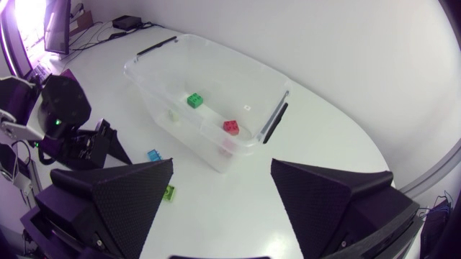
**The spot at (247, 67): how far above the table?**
0.16 m

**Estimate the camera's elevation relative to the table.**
0.34 m

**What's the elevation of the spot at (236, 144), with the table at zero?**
0.18 m

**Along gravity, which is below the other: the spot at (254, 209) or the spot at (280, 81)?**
the spot at (254, 209)

